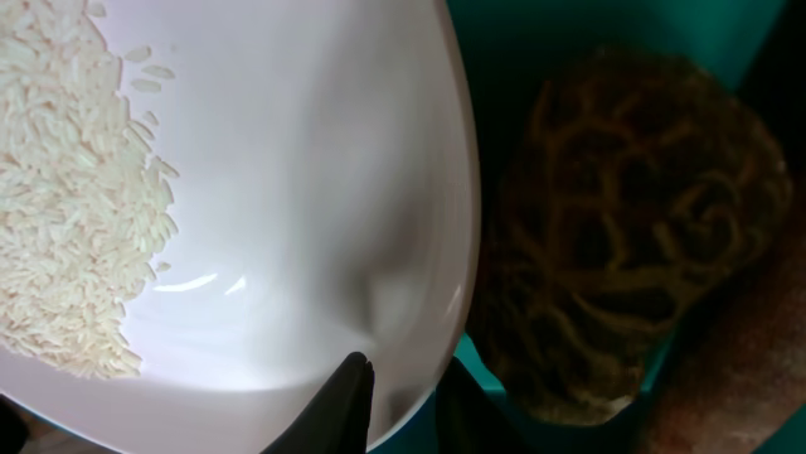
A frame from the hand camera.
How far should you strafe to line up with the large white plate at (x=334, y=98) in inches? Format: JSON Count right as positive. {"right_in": -0.5}
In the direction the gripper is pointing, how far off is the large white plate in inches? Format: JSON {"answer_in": 0.6}
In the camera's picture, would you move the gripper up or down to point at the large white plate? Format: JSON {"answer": "up"}
